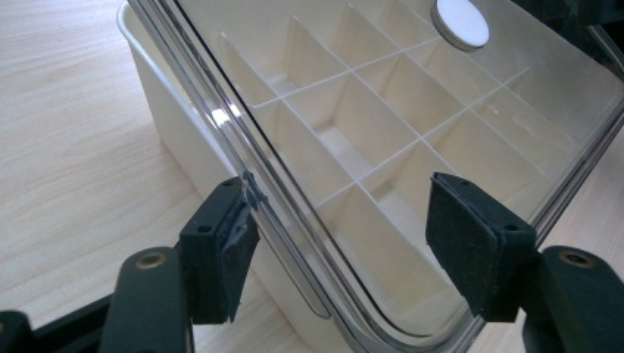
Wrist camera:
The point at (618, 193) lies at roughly 29.4cm from the camera.
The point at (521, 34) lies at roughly 26.3cm from the camera.
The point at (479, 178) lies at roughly 23.1cm from the camera.
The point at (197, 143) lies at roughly 12.2cm from the camera.
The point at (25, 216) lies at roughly 15.8cm from the camera.
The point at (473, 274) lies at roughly 7.5cm from the camera.
